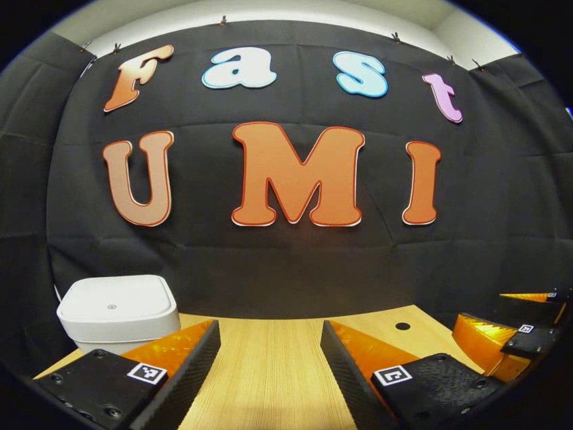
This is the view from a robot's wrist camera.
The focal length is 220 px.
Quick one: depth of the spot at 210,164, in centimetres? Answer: The camera is 53.6 centimetres from the spot at 210,164.
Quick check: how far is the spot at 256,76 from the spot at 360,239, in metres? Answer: Straight line: 0.607 metres.
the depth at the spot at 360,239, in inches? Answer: About 24.0 inches.
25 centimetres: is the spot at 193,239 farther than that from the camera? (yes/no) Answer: Yes.
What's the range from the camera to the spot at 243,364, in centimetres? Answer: Around 41.4 centimetres.
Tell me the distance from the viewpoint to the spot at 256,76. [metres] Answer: About 0.494 metres.
